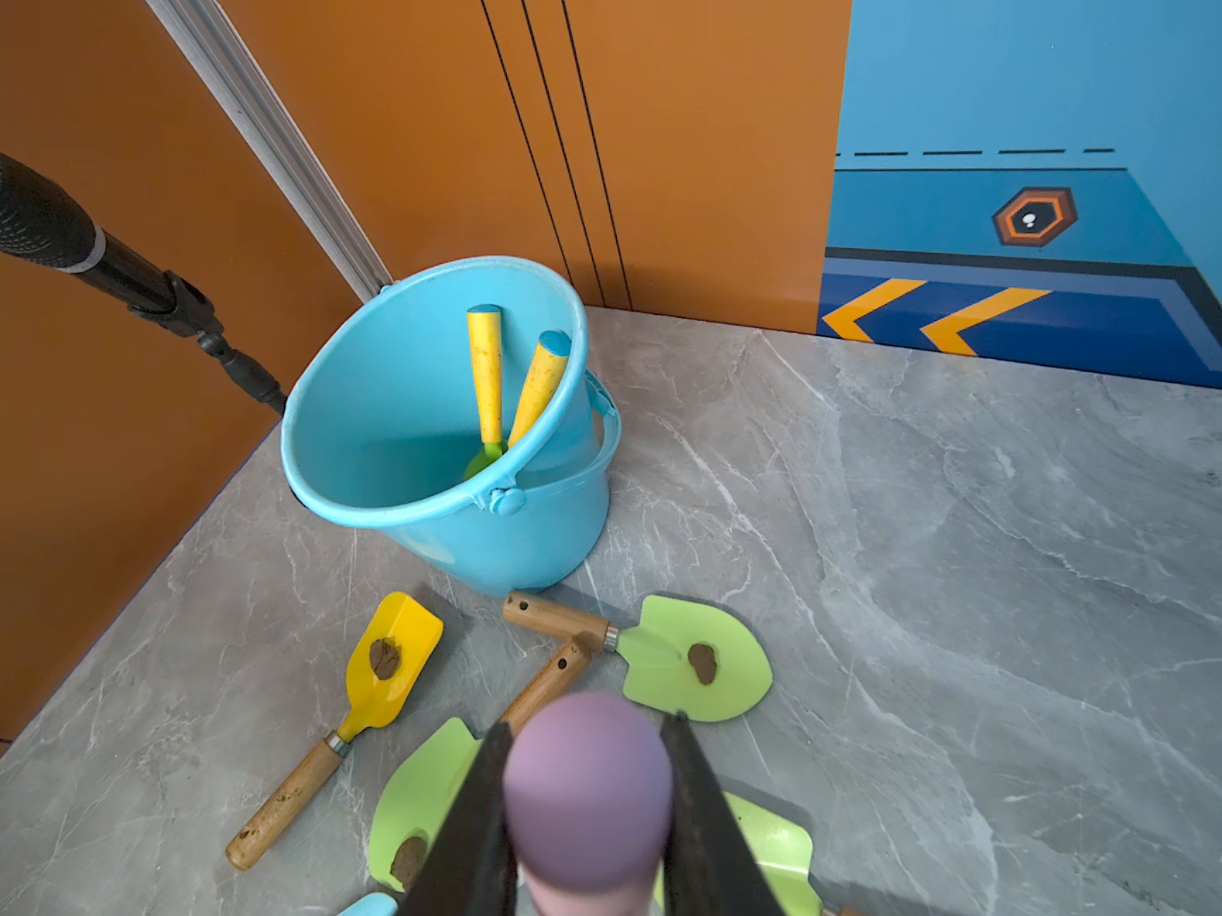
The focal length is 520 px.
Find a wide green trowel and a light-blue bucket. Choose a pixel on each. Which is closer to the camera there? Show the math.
Wide green trowel: pixel (694, 655), depth ≈ 36.2 cm
Light-blue bucket: pixel (379, 442), depth ≈ 40.6 cm
Depths: 36.2 < 40.6
Closer: wide green trowel
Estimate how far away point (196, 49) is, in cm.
53.2
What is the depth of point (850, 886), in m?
0.284
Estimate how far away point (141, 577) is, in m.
0.595
